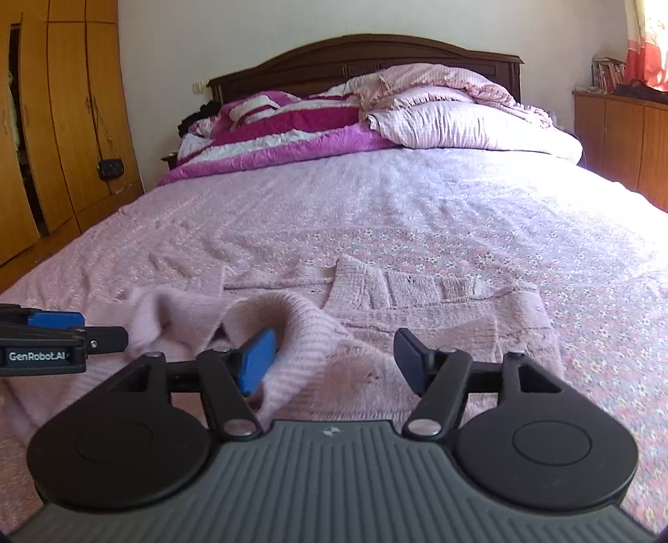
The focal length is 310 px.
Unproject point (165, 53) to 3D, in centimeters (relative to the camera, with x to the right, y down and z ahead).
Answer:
(-131.5, -163.7, 179.0)

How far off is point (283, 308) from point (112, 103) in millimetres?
2770

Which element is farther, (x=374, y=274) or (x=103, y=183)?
(x=103, y=183)

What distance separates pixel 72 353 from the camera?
137mm

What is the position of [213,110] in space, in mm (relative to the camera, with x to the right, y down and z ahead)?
(-825, -1043, 1866)

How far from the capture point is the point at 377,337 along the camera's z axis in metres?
0.220

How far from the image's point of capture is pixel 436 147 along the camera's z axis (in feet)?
3.550

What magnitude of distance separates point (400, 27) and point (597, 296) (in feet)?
6.734

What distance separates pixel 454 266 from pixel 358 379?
0.670 feet

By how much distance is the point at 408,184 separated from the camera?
66.2cm

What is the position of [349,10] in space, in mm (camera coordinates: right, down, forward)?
(106, -1644, 1557)

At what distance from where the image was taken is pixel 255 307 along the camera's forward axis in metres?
0.211

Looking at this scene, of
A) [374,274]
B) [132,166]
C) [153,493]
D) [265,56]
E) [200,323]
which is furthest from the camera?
[132,166]

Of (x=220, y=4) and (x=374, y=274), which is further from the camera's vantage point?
(x=220, y=4)

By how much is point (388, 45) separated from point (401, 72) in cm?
48.6

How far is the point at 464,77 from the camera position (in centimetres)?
107.5

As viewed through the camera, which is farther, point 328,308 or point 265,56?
point 265,56

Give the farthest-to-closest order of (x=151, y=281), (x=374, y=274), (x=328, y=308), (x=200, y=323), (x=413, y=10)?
(x=413, y=10) > (x=151, y=281) > (x=374, y=274) > (x=328, y=308) > (x=200, y=323)

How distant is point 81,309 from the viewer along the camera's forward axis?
0.322 m

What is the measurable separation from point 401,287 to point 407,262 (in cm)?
6.8

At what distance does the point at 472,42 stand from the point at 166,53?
225.2 centimetres

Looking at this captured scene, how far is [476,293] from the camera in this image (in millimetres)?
258

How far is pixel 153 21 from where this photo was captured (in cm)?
164.2
